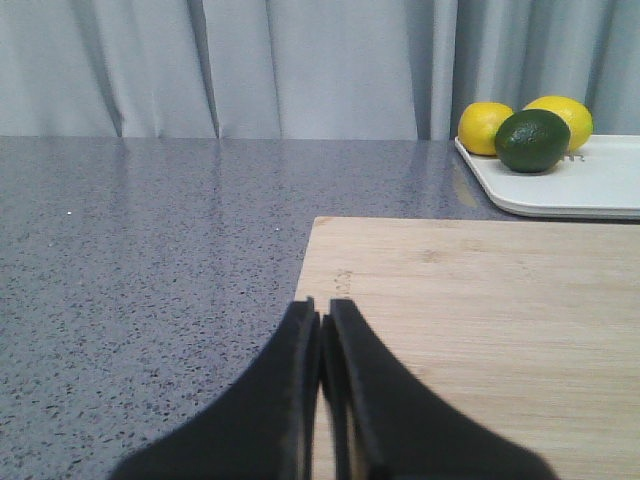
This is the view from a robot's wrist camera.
> Say the depth of the spot at (523, 344).
233 millimeters
> How far does the camera sit from the spot at (229, 222)?
413 millimeters
> Would you say the spot at (39, 210) or the spot at (339, 420) is farther from the camera?
the spot at (39, 210)
> What distance is there between the spot at (523, 344) and the spot at (91, 139)?
648 millimeters
> What's the z-distance of the spot at (91, 139) from the camera?
696 millimeters
> Give the depth of the spot at (240, 315) relative to the camera.
284 millimeters
